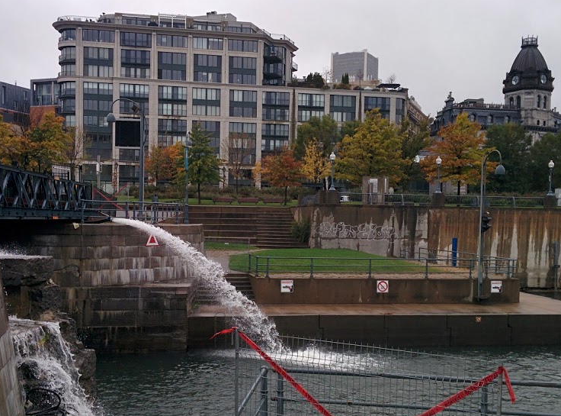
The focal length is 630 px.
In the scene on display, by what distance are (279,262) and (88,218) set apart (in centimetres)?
852

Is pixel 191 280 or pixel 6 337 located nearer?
pixel 6 337

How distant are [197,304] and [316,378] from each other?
1003 centimetres

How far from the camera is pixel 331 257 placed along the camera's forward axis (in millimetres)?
29857

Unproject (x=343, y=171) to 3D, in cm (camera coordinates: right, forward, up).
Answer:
(559, 5618, 323)

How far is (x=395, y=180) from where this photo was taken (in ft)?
187

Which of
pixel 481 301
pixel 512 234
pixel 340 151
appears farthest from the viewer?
pixel 340 151

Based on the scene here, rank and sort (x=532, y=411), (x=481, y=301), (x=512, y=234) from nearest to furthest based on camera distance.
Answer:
(x=532, y=411) < (x=481, y=301) < (x=512, y=234)

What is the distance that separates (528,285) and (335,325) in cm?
2405

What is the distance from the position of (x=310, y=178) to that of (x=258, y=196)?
22.6 ft

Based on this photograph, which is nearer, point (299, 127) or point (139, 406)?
point (139, 406)

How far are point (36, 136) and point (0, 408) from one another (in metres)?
45.1

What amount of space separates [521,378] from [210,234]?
24.1m

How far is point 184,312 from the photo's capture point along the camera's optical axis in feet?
71.1

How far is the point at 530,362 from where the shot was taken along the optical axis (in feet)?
69.1

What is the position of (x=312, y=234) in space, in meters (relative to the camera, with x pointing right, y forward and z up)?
(1.97, 39.14, -1.67)

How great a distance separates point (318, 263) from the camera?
93.3 ft

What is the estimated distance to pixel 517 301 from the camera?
2596 cm

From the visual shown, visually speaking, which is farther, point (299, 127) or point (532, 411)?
point (299, 127)

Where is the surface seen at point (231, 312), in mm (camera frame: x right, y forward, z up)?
(-1746, 22161, -3711)

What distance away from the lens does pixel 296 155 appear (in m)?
71.8

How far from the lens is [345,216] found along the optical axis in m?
39.2

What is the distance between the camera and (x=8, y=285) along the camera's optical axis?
1406 centimetres
